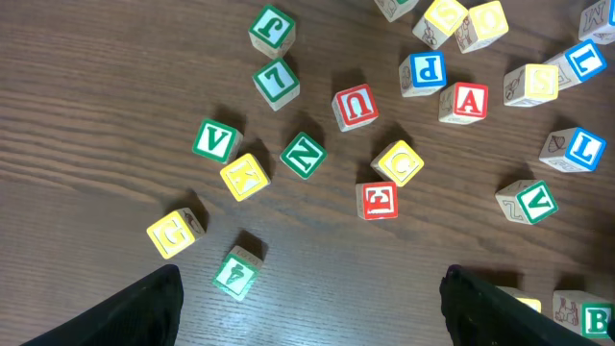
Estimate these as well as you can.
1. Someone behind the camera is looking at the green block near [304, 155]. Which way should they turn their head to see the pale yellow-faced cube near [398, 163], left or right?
right
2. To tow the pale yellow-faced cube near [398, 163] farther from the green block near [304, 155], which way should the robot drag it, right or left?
right
